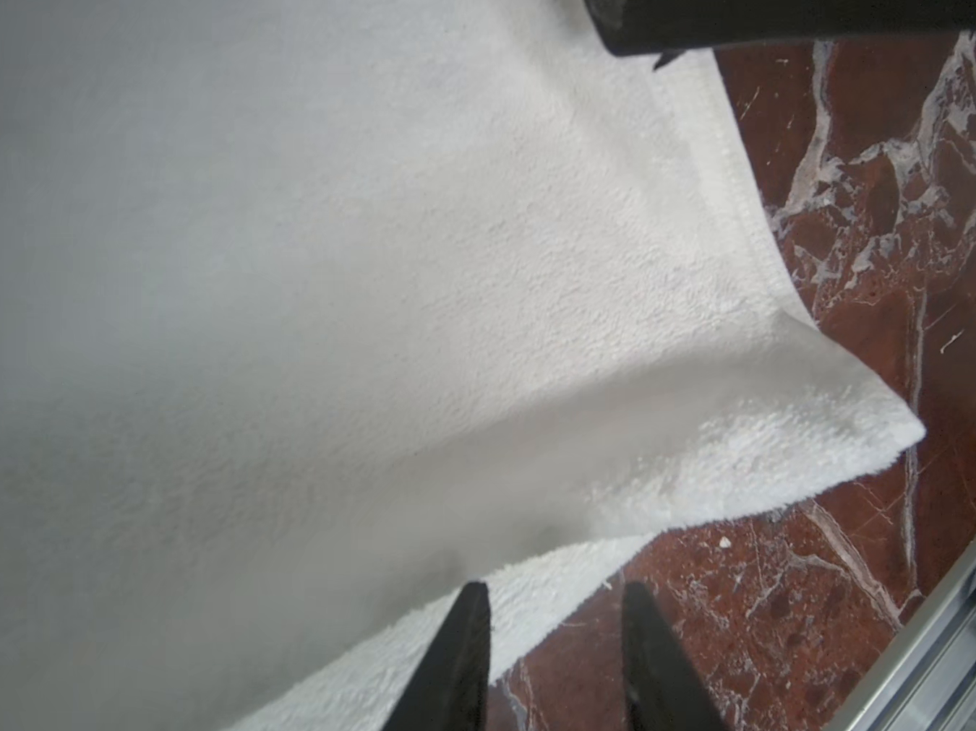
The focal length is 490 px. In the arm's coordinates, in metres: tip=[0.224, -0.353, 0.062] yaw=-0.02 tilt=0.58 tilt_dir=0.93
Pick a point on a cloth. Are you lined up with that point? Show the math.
Cloth: at (335, 313)
Going straight down, the gripper lands at: (509, 551)
Gap right in the image ≈ -0.040 m
Gap up in the image ≈ 0.056 m
Image right, in the arm's axes = (cos(yaw), sin(yaw)) = (cos(-0.02), sin(-0.02)) = (1.000, -0.020)
Image up, in the arm's axes = (-sin(yaw), cos(yaw)) = (0.020, 1.000)
Move = gap right * image right + gap up * image up = -0.040 * (1.000, -0.020) + 0.056 * (0.020, 1.000) = (-0.039, 0.057) m
New position = tip + move = (0.224, -0.353) + (-0.039, 0.057) = (0.185, -0.296) m
Length of the move = sqrt((-0.039)^2 + 0.057^2) = 0.069 m
Lined up (within 0.02 m)? 0.069 >= 0.02, so no
